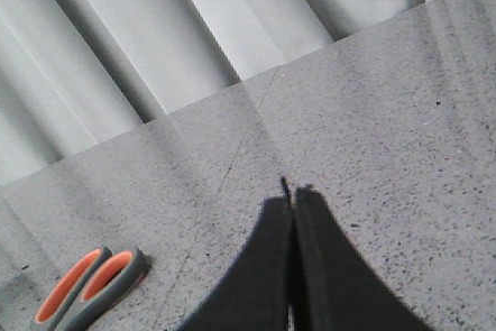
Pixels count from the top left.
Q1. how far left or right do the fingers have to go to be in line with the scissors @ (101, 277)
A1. 0.130 meters left

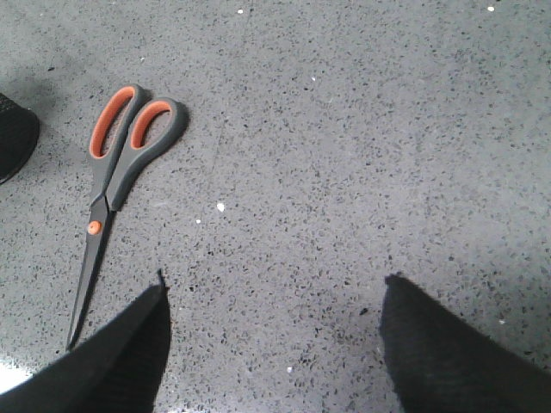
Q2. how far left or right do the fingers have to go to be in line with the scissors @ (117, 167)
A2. 0.116 meters left

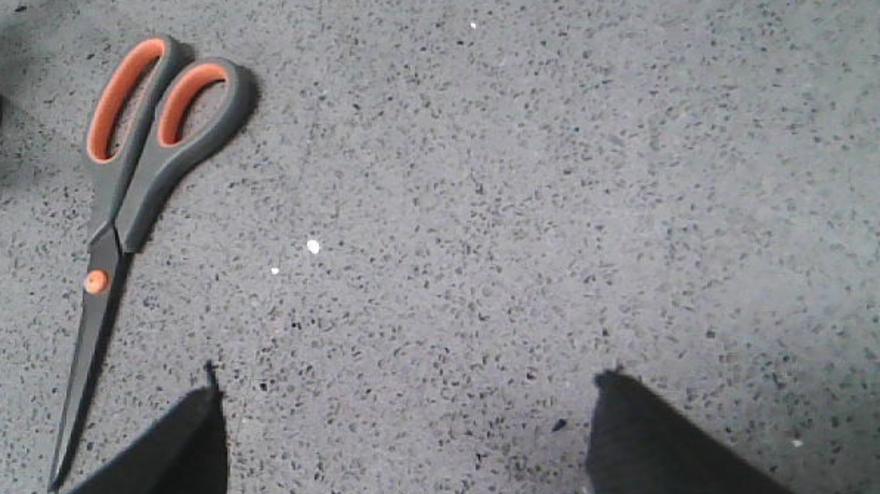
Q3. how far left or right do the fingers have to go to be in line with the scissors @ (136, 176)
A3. 0.116 meters left

